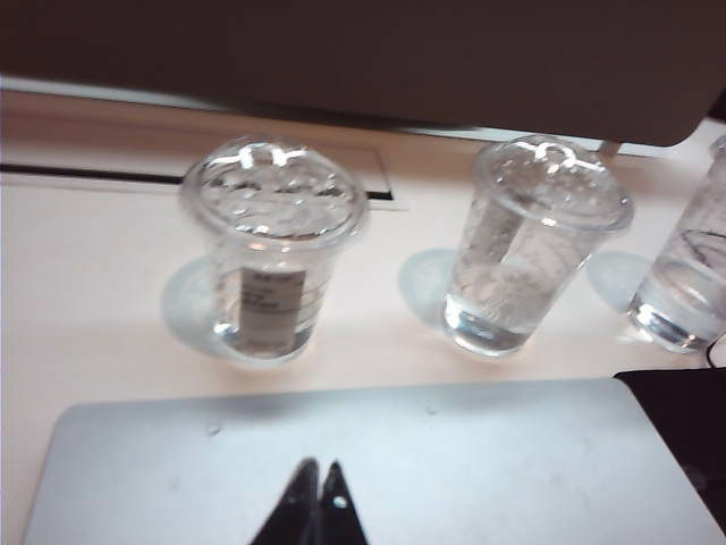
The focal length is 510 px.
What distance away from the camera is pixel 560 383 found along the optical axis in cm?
32.7

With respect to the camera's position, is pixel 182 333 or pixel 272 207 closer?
pixel 272 207

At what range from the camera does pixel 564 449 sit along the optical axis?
290mm

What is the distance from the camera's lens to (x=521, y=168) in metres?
0.31

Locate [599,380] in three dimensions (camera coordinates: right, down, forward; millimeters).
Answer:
(148, 70, 337)

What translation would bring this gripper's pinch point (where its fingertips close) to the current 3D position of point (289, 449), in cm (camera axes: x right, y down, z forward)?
(-3.2, 4.9, 16.1)

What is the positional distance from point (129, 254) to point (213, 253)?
0.14 m

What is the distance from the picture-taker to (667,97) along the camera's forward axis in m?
0.61

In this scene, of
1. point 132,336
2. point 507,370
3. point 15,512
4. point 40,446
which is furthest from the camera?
point 507,370

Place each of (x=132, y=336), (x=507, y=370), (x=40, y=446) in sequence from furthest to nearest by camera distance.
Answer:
(x=507, y=370) > (x=132, y=336) > (x=40, y=446)

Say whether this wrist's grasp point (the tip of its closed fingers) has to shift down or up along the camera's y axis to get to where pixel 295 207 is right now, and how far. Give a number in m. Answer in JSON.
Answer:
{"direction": "up", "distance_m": 0.072}

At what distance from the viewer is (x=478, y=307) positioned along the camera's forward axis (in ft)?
1.11

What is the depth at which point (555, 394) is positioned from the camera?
32.0 centimetres

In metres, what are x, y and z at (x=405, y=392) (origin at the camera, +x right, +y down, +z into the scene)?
(0.019, 0.068, 0.297)

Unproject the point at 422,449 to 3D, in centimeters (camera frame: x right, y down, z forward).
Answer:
(2.6, 9.2, 27.1)

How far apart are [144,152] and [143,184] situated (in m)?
0.05

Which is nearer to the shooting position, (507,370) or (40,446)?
(40,446)

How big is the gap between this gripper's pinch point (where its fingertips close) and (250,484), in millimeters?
163

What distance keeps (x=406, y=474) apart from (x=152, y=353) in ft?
0.54

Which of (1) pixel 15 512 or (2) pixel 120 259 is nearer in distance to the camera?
(1) pixel 15 512

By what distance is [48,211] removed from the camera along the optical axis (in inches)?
15.04

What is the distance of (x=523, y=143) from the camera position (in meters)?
0.33

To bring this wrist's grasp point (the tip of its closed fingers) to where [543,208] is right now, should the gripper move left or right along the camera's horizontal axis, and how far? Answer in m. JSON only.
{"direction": "right", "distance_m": 0.104}

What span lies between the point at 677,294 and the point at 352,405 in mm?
260

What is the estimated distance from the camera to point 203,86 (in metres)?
0.52

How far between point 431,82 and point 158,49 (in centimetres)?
27.5

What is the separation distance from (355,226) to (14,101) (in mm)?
421
